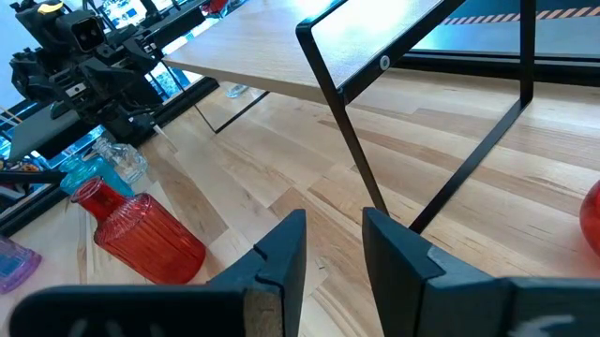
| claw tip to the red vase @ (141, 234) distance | 22.7 centimeters |
